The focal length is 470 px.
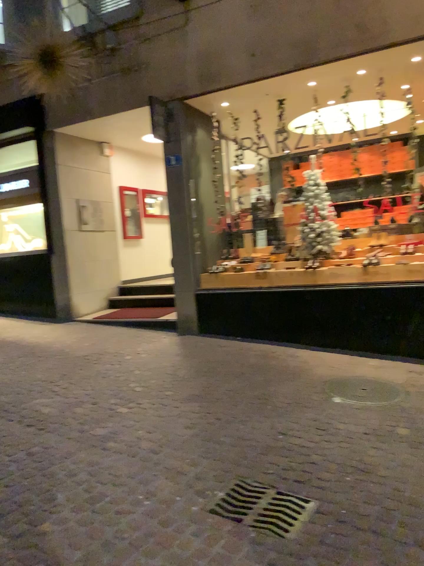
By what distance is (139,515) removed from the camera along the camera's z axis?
2.37 metres

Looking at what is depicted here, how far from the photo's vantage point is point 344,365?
195 inches

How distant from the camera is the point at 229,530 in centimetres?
228

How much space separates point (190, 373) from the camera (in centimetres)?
466

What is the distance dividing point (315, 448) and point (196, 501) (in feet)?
3.10

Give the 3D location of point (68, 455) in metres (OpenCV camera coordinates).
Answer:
(-0.91, 1.14, 2.99)

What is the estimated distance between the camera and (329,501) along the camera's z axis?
8.18ft

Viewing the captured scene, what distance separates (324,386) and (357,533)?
2020mm

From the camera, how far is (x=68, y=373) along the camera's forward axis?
4.62 meters

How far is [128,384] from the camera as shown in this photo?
432 cm

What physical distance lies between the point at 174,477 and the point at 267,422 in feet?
3.23

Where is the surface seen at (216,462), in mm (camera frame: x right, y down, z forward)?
(34, 1154, 2920)

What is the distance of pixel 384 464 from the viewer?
112 inches

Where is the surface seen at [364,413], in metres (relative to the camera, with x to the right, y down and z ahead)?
(1.19, 1.06, 3.62)

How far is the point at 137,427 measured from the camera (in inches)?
135
